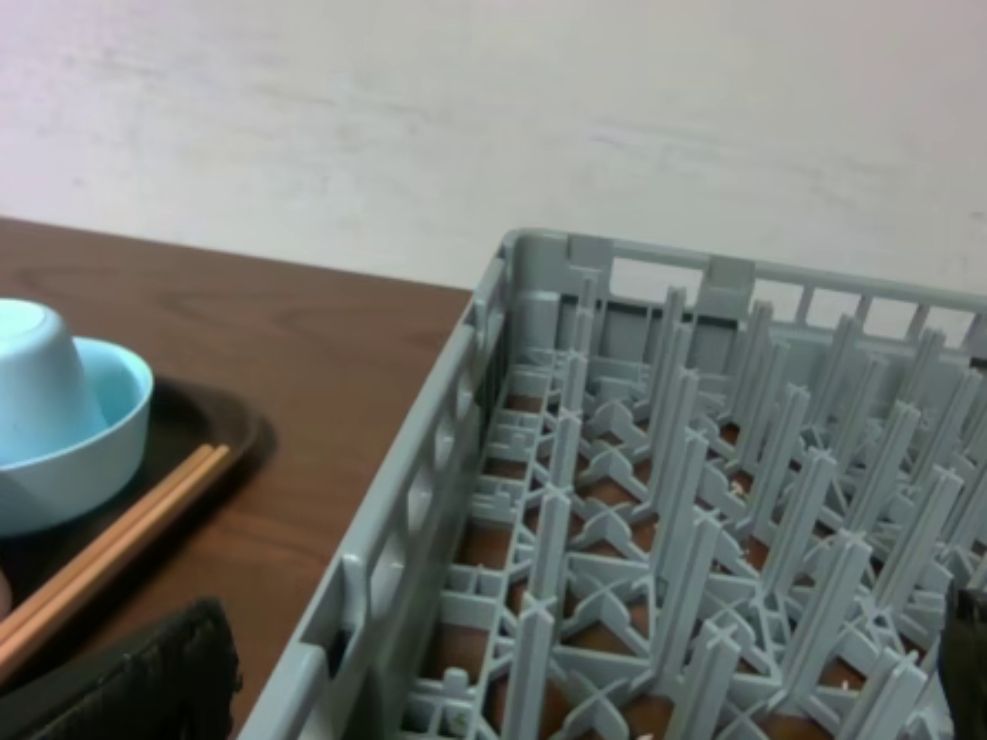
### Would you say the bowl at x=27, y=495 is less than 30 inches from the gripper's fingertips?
Yes.

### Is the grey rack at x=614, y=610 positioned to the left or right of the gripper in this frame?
Right.

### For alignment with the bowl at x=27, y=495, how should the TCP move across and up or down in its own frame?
Left by 9.0 inches, then down by 3.6 inches.

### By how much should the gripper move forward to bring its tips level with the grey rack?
6.5 inches.

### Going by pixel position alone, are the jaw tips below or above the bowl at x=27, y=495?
Below.

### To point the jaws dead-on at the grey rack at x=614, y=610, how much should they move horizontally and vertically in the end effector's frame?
Right by 0.7 inches, then down by 5.4 inches.

